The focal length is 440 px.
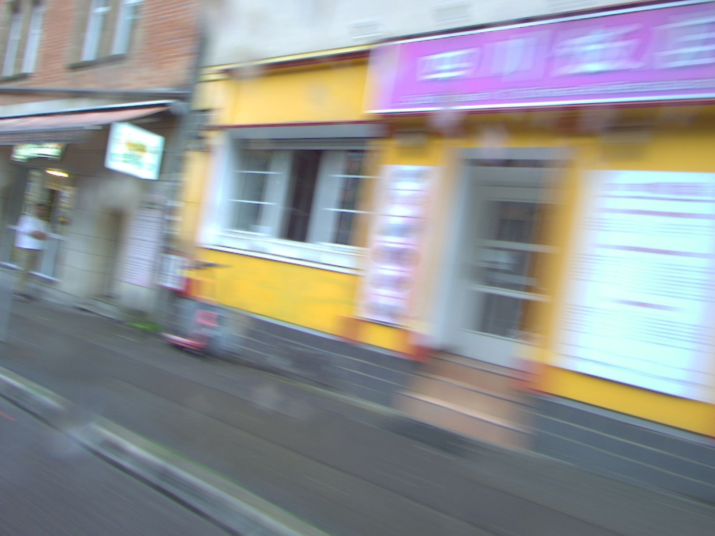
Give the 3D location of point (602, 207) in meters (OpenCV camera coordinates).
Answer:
(2.13, -0.51, 3.97)

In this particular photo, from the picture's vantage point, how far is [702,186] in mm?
3637

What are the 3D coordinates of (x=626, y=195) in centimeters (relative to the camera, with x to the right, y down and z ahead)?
(229, -59, 389)

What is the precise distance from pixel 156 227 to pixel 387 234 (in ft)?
13.6

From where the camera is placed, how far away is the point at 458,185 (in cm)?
493

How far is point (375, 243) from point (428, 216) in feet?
2.16

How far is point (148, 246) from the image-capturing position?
7.06 meters

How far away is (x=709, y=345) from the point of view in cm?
350

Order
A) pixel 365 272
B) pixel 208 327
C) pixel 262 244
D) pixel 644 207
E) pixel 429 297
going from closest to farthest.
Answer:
pixel 644 207
pixel 429 297
pixel 365 272
pixel 208 327
pixel 262 244

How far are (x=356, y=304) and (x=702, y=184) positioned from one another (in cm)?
321

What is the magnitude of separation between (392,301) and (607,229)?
210cm

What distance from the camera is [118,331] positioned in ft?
22.9

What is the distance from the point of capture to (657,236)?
3.75 metres

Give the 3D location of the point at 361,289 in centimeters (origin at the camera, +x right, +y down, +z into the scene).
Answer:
(4, 23, 494)

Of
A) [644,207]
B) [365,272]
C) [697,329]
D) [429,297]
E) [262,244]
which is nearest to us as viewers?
[697,329]

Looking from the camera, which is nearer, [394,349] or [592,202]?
[592,202]

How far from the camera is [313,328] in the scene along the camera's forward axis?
17.3 feet

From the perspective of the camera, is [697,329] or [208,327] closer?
[697,329]

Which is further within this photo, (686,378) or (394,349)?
(394,349)

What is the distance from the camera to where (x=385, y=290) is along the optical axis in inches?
190

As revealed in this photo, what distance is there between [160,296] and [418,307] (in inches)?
165

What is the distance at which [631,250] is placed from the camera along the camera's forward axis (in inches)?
150

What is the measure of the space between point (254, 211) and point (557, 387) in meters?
5.48
